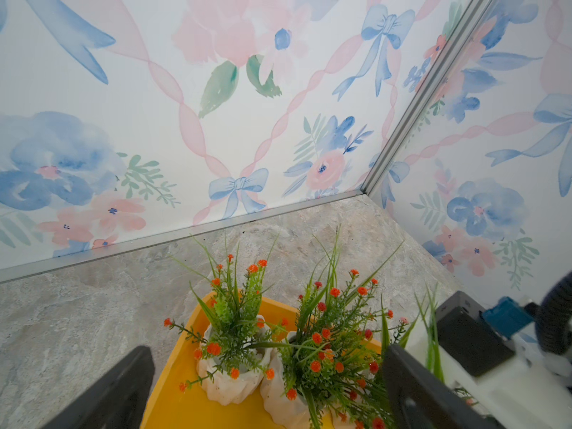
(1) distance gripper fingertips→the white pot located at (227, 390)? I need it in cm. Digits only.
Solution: 22.6
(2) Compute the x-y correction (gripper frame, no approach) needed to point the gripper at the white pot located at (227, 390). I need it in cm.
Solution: left by 4.7 and down by 19.8
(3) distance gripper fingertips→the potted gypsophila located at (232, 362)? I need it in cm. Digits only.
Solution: 16.8
